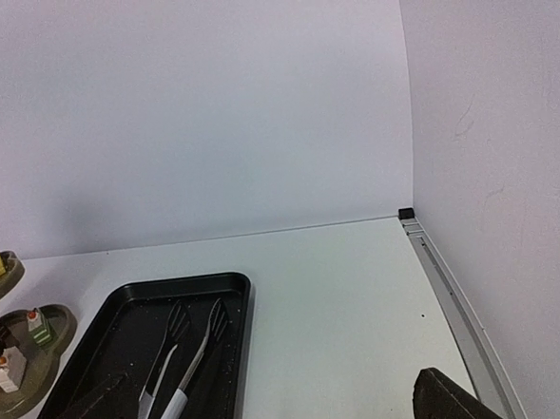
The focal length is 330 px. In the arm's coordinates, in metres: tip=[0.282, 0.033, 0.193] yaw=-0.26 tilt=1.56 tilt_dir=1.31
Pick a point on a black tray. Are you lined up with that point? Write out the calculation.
Black tray: pixel (120, 342)
Going straight down, the gripper lands: below the picture
Error right in the picture ≈ -0.258 m
Error up in the picture ≈ 0.237 m
Picture right, in the arm's axes = (cos(yaw), sin(yaw)) = (cos(-0.26), sin(-0.26)) = (0.966, -0.257)
Picture up, in the arm's axes = (-sin(yaw), cos(yaw)) = (0.257, 0.966)
Move = error right * picture right + error up * picture up = -0.258 * (0.966, -0.257) + 0.237 * (0.257, 0.966) = (-0.188, 0.295) m
Target = tip + move = (0.282, 0.033) + (-0.188, 0.295) = (0.094, 0.328) m
Length of the move = sqrt((-0.188)^2 + 0.295^2) = 0.350 m
Lined up (within 0.02 m)? 0.350 >= 0.02, so no
